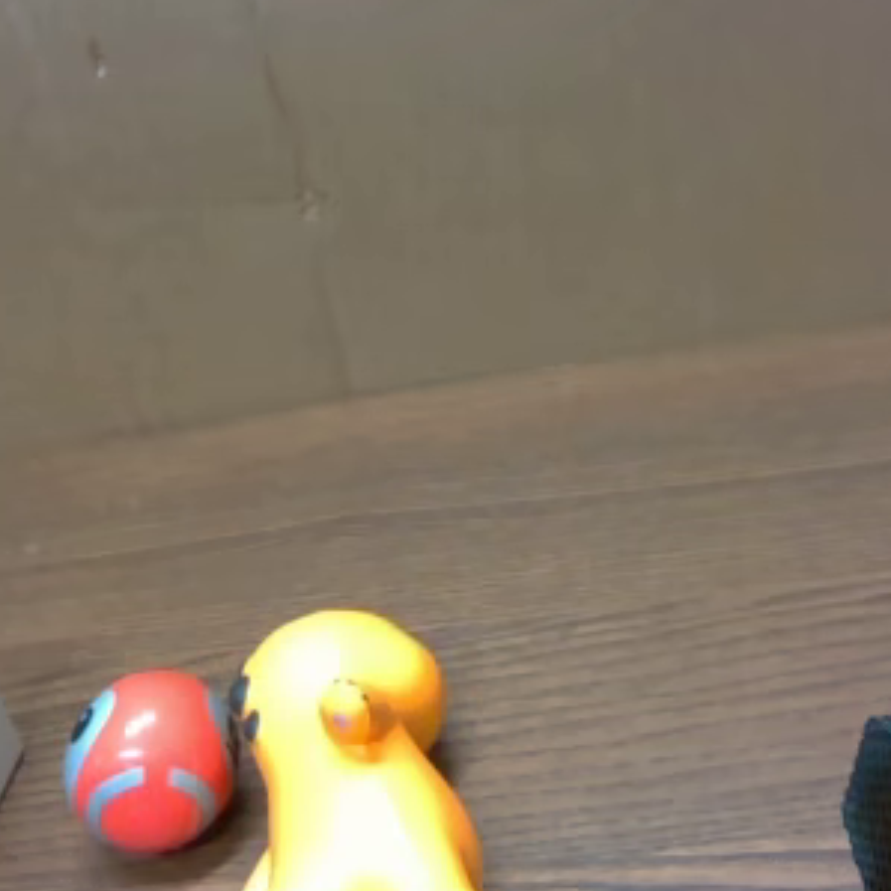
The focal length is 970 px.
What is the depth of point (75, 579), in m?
0.512
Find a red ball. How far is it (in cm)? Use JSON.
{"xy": [153, 740], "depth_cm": 31.1}
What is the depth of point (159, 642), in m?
0.446
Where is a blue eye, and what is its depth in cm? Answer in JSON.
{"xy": [99, 710], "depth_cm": 32.0}
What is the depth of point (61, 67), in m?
0.570
